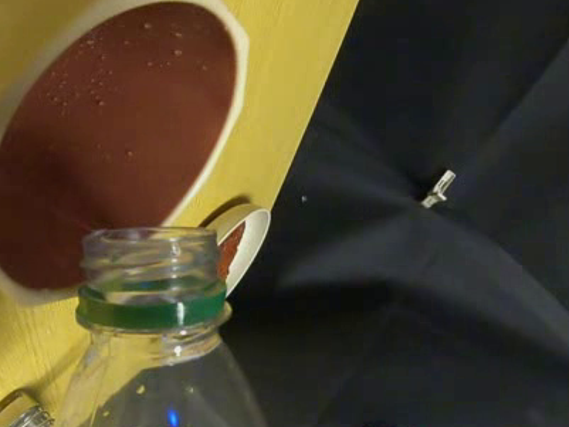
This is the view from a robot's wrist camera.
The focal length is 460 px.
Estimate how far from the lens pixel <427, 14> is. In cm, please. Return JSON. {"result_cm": 85.0}
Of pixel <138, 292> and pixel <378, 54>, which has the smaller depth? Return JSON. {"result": "pixel <138, 292>"}
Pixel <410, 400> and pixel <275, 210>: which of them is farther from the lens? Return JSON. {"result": "pixel <275, 210>"}
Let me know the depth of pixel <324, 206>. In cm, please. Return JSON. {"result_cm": 98.5}
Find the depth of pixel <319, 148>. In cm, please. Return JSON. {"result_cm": 102.4}
